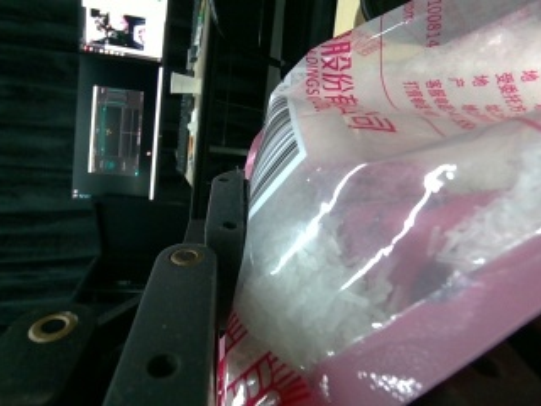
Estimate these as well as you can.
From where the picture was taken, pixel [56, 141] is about 68 inches away.
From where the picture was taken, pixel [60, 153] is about 69 inches away.
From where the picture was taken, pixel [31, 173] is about 68 inches away.
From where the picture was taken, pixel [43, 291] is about 71 inches away.
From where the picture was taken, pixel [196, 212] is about 45 inches away.
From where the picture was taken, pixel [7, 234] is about 68 inches away.
